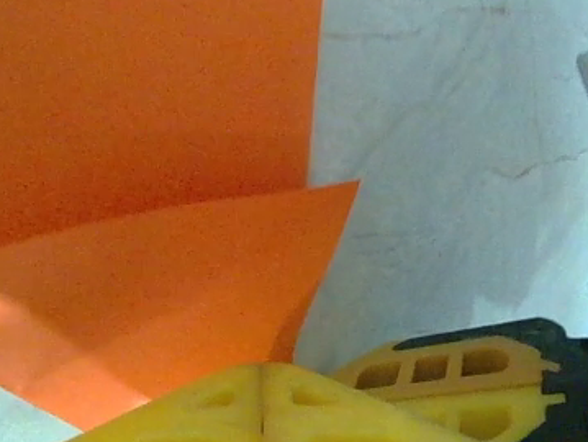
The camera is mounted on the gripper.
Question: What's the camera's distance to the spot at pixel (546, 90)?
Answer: The spot at pixel (546, 90) sits about 20.1 cm away.

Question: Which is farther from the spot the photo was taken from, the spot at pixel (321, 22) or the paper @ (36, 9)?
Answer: The spot at pixel (321, 22) is the farther one.

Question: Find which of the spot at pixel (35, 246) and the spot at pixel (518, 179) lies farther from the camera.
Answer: I think the spot at pixel (518, 179).

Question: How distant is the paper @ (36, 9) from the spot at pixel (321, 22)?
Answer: Just about 6.1 cm.

